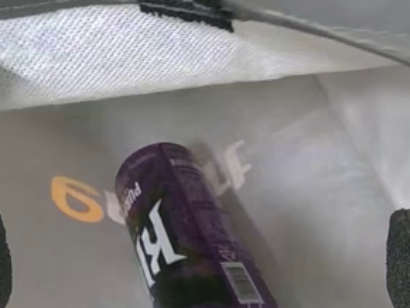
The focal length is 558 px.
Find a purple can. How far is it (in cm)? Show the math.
Pixel: (204, 271)
Edges: (150, 297), (244, 250)
Span in pixels = √((244 − 150)² + (297 − 250)²) = 105 px
Real span ≈ 5.2 cm
Depth = focal length × real span / span in pixels = 558 × 5.2 / 105 = 27.6 cm
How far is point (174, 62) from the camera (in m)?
0.17
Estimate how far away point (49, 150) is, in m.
0.38
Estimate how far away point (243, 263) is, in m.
0.28
